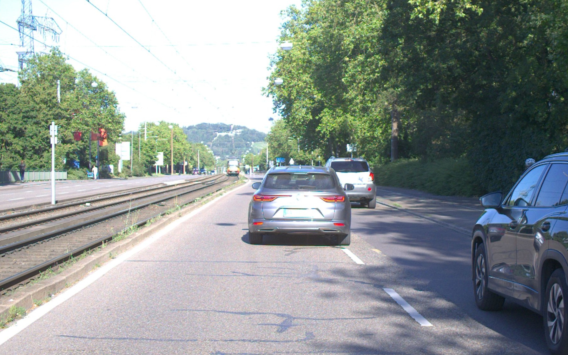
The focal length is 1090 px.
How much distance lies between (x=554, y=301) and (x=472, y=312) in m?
2.86

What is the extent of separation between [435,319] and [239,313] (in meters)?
1.98

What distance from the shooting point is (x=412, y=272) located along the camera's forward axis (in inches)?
616

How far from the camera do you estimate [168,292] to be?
12.8 m

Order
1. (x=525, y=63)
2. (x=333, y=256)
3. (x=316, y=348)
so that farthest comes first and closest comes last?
(x=525, y=63)
(x=333, y=256)
(x=316, y=348)

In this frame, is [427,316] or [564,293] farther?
[427,316]

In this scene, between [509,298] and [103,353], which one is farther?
[509,298]

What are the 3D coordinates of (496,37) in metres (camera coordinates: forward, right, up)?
(37.06, 7.22, 4.74)

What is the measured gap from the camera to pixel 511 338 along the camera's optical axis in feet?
32.6

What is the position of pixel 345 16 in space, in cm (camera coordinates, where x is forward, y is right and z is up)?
(6910, 388, 1018)

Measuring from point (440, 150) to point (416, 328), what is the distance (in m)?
50.3

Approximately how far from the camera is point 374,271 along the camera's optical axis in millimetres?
15527

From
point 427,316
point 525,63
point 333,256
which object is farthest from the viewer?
point 525,63

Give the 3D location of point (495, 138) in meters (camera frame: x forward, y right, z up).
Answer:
(41.35, 8.02, 1.48)

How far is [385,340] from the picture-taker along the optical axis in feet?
31.5

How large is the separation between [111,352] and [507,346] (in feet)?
11.1

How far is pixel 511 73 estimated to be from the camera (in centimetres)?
3925

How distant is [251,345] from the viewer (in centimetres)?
911

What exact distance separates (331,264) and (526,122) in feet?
70.7

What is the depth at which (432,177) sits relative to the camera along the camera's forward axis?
2199 inches

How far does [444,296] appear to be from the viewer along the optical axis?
12.9 meters

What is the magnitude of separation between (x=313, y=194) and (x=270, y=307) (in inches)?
267

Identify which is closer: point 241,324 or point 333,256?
point 241,324
